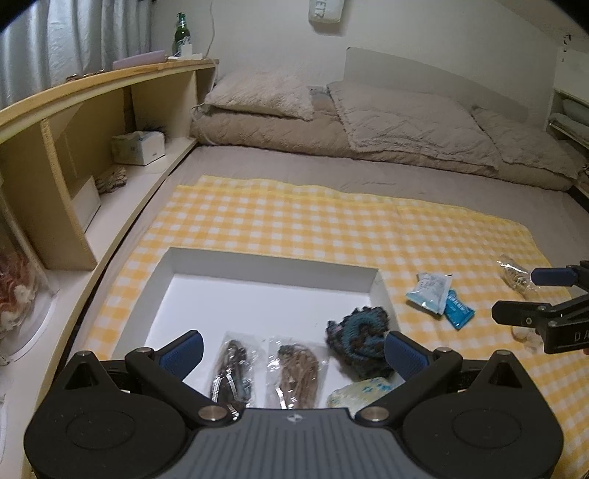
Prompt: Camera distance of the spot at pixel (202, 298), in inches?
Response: 14.3 inches

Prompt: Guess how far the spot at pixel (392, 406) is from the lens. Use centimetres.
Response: 6.3 centimetres

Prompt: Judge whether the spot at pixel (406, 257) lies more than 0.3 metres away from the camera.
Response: yes

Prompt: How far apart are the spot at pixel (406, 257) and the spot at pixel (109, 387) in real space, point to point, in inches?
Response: 20.4 inches

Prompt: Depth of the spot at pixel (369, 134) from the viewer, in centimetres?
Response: 82.7 centimetres

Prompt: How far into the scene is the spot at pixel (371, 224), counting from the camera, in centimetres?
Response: 56.8 centimetres

